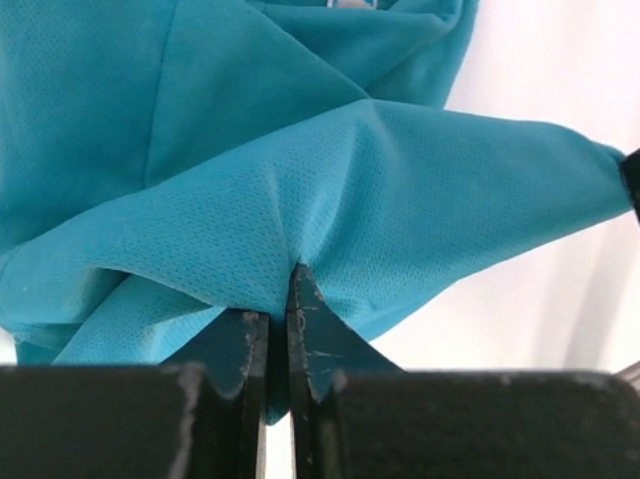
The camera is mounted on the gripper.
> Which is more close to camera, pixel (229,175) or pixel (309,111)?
Pixel (229,175)
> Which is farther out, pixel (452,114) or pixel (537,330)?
Pixel (537,330)
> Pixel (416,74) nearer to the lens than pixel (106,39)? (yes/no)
No
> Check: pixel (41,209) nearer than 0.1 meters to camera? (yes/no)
No
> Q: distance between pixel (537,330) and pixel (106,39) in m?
0.403 meters
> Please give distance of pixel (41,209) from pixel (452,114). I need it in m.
0.144 meters
